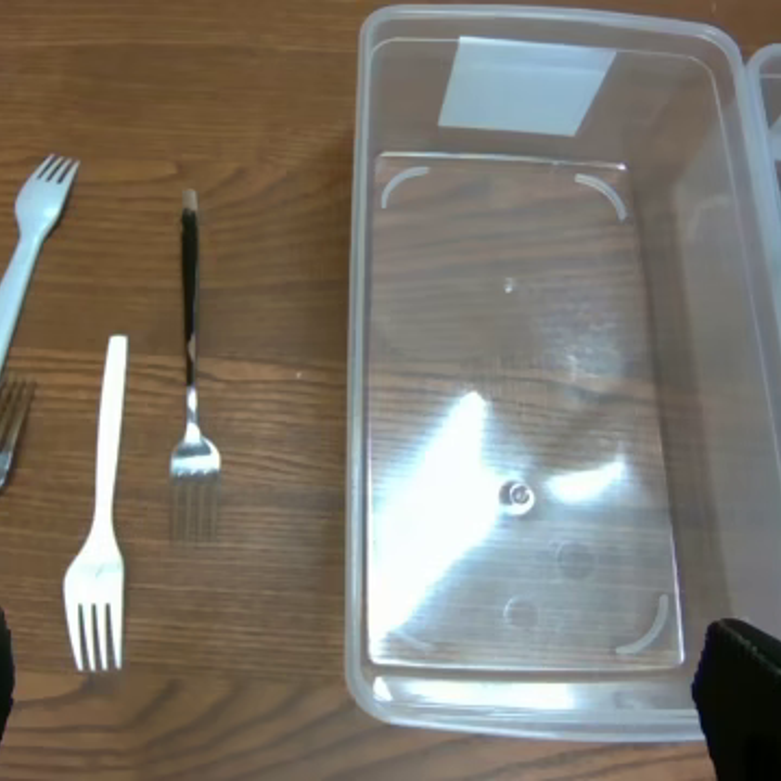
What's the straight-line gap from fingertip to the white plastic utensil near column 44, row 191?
37.9 cm
